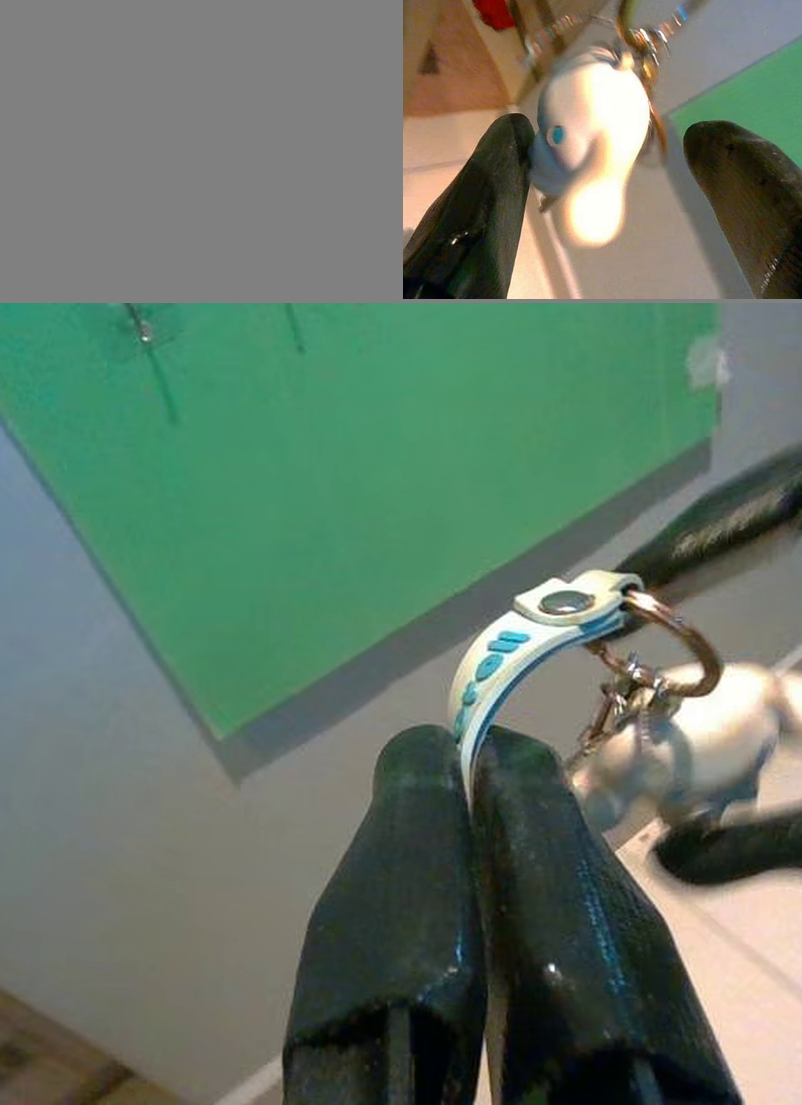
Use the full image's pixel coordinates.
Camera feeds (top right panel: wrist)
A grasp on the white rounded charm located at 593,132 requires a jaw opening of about 2.8 centimetres.
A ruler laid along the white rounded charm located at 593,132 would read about 5.2 centimetres.
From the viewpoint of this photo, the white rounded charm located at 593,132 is 7.8 centimetres away.
